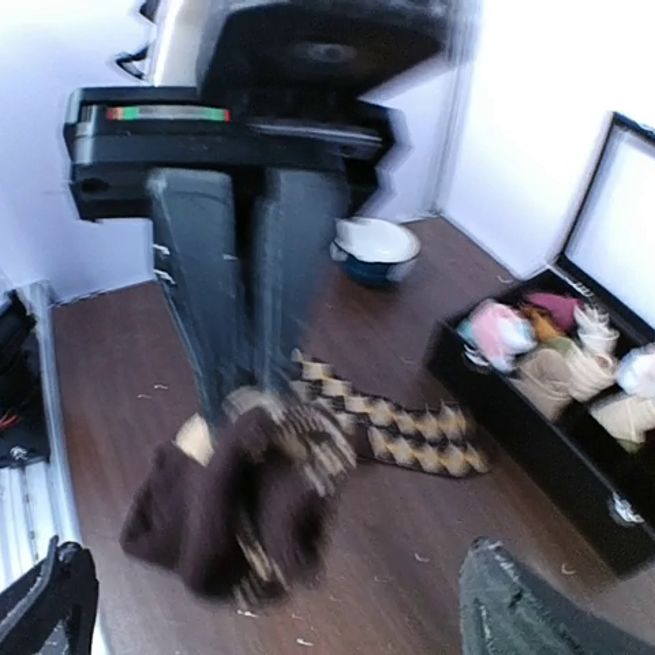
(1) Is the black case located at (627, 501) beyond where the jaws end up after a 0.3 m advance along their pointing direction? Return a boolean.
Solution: false
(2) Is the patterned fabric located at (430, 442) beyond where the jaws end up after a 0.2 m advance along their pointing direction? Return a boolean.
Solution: true
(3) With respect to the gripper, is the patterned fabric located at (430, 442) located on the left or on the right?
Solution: right
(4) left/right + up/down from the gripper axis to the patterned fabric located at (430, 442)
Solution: right by 0.168 m and down by 0.212 m
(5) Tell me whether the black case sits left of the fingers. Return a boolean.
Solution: false
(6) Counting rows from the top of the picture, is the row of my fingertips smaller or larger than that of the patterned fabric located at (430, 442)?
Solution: larger
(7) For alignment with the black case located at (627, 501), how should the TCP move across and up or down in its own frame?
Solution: right by 0.332 m and down by 0.193 m
